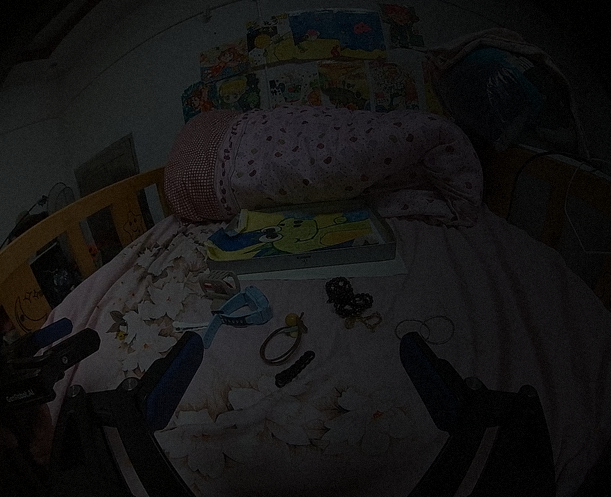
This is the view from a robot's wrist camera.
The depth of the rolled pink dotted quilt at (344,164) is 48 cm.
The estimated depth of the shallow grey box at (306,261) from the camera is 40 cm.
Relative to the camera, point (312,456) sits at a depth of 15 cm.
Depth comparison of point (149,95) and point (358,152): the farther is point (149,95).
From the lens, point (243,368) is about 24 cm away.
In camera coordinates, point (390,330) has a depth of 26 cm.
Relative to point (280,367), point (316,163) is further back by 26 cm.
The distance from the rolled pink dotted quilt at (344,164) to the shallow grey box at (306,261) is 24 cm.
